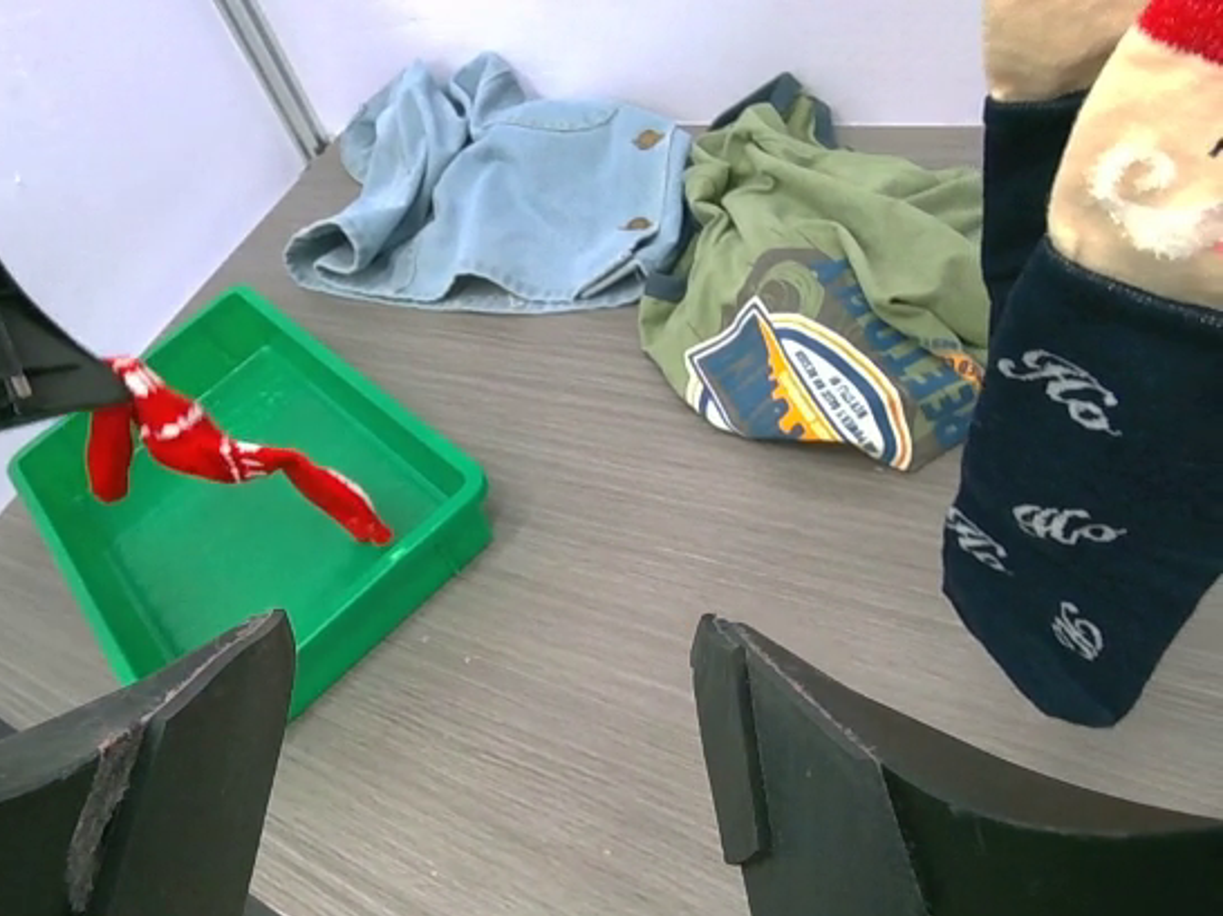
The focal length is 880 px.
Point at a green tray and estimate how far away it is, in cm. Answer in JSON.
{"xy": [171, 565], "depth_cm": 65.6}
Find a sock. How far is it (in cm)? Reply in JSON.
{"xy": [1085, 516], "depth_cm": 23.9}
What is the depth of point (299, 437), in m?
0.694
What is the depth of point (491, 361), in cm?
67.4
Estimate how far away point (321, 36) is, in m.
0.903
